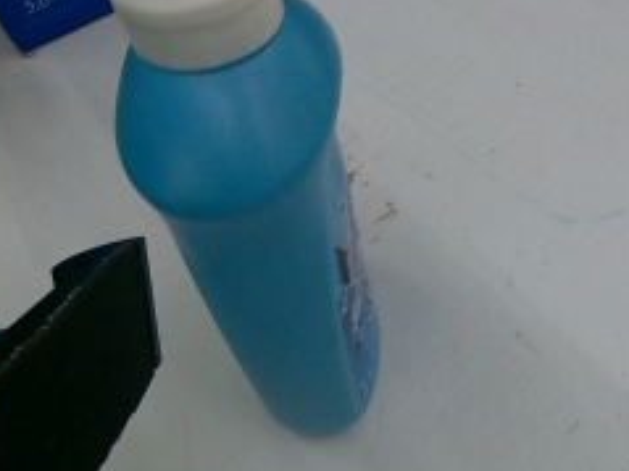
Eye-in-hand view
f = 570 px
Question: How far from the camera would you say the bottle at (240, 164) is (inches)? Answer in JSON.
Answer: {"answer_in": 4.8}

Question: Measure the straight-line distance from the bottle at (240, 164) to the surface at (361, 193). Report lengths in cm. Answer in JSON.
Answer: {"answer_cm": 19.4}

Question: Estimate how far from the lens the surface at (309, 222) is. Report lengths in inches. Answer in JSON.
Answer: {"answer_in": 5.5}

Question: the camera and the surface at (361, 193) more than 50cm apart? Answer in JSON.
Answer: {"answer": false}

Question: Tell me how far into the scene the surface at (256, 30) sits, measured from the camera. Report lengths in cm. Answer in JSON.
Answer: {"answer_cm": 11.6}

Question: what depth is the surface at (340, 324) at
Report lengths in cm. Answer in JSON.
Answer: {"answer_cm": 18.0}

